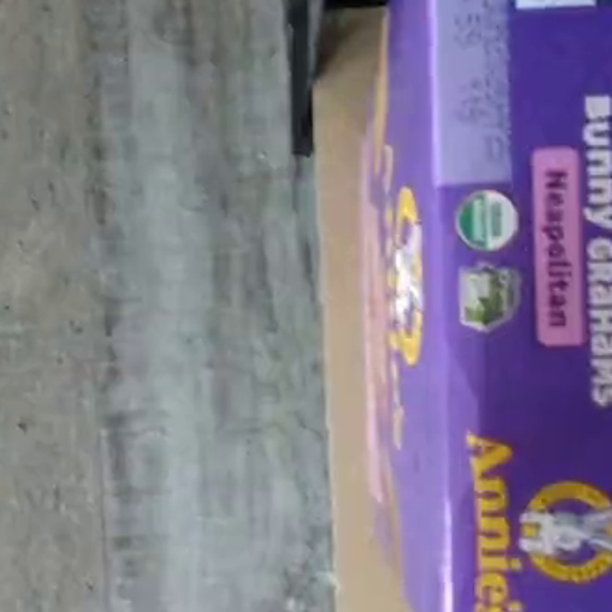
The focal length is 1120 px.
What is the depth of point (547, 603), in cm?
17.9
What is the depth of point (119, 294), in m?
0.458
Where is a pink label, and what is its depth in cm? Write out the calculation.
Position in the image: (555, 166)
Endpoints: (556, 147), (560, 344)
Size in the image = √((560 − 556)² + (344 − 147)²) = 197 px
Actual size ≈ 3.2 cm
Depth = focal length × actual size ÷ size in the image = 1120 × 3.2 ÷ 197 = 18.2 cm
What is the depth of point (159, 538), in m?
0.451
